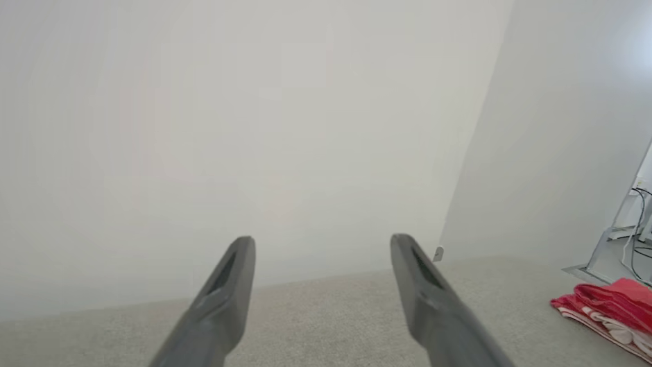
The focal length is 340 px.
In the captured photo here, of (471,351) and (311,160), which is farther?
(311,160)

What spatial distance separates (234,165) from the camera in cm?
47.3

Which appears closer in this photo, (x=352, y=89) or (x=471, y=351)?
(x=471, y=351)

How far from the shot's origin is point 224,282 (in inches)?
3.42

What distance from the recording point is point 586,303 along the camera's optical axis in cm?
40.7

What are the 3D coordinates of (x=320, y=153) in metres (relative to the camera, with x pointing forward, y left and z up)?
(0.534, 0.008, 0.047)

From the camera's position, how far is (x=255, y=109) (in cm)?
46.1

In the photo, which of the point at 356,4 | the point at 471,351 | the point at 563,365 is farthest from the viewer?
the point at 356,4

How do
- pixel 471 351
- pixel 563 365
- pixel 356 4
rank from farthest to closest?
1. pixel 356 4
2. pixel 563 365
3. pixel 471 351

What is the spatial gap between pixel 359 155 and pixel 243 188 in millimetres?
200

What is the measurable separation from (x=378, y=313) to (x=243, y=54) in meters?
0.348

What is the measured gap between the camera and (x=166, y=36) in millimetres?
382

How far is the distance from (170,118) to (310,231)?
27.9cm

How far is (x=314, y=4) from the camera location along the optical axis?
447 millimetres

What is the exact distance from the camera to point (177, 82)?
15.89 inches

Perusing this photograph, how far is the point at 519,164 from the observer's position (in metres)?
0.817

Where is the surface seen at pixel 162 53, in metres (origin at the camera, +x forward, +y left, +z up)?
(0.385, 0.184, 0.147)

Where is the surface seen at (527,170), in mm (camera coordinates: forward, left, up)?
(844, -502, 33)

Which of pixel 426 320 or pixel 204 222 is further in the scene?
pixel 204 222

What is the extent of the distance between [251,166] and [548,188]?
2.756 ft

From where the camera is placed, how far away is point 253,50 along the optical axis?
0.432 m

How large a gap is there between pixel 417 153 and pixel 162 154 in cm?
42.7

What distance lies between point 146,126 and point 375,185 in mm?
373
